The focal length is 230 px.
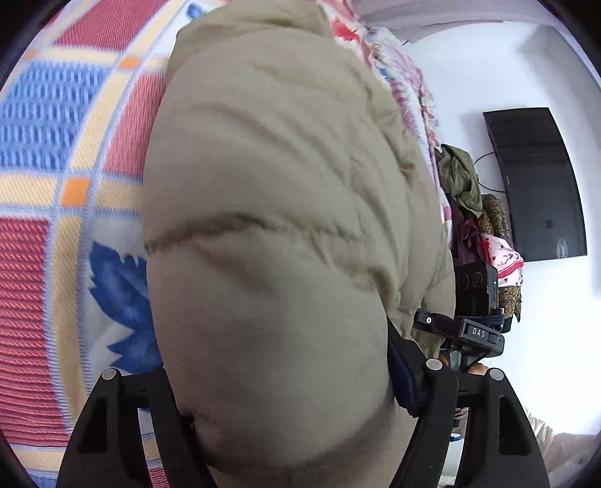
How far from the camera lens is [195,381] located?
63 millimetres

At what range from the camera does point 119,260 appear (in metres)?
0.091

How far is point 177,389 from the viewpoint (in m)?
0.063

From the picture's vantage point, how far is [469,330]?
0.480 ft

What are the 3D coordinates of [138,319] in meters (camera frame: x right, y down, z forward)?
(-0.084, 0.032, 0.094)

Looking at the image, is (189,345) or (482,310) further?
(482,310)

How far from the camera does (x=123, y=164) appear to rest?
0.090 metres

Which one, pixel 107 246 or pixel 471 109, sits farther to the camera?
pixel 471 109

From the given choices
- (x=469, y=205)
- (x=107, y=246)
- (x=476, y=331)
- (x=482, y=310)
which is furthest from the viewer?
(x=469, y=205)

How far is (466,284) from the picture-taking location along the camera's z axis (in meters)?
0.198

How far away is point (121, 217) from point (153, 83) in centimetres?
9.1

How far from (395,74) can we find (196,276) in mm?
942

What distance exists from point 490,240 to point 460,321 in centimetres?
63.6

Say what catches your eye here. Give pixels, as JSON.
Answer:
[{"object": "puffy khaki quilted jacket", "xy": [271, 210]}, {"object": "black TV", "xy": [537, 184]}]

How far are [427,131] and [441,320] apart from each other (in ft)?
2.526

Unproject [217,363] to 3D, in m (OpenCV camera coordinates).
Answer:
(-0.027, 0.034, 0.064)

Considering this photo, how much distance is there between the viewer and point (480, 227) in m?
0.593

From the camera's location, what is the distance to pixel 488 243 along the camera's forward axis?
1.846 ft
